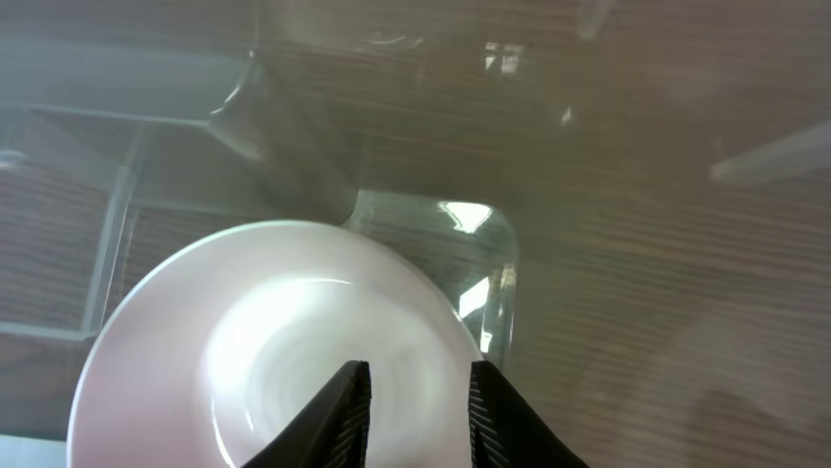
the plate located at x=287, y=298 distance from fingertips (centimeters)	6.5
